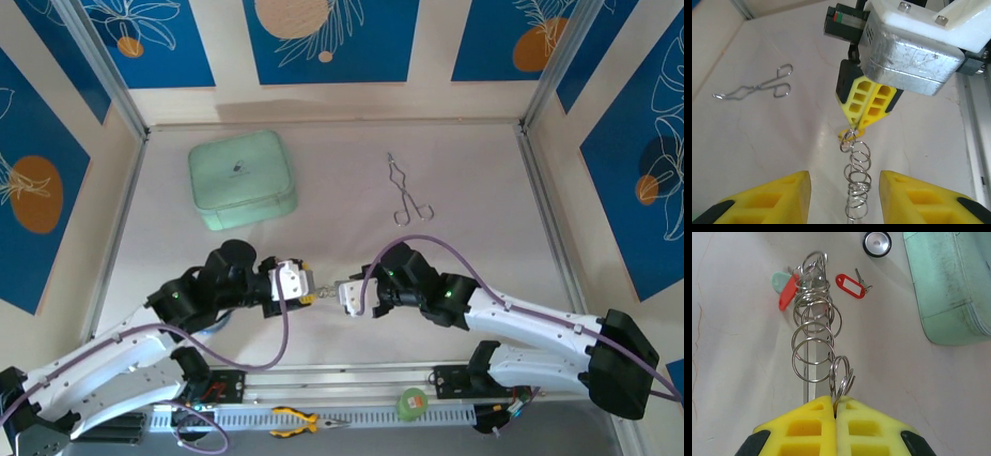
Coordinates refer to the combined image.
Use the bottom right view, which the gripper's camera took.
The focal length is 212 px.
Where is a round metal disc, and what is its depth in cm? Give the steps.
Location: (876, 241)
Edges: (862, 243), (891, 243)
Size in the image = 891 - 862 = 29 px
Physical size ~ 4.5 cm
Distance = focal length * physical size / size in the image = 212 * 4.5 / 29 = 32.9 cm
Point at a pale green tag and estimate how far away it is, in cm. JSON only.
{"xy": [777, 282], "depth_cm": 23.5}
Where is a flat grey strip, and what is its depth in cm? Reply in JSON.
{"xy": [813, 378], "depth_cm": 23.3}
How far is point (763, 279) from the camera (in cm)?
22.5
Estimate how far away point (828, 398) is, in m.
0.087
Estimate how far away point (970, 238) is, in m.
0.356
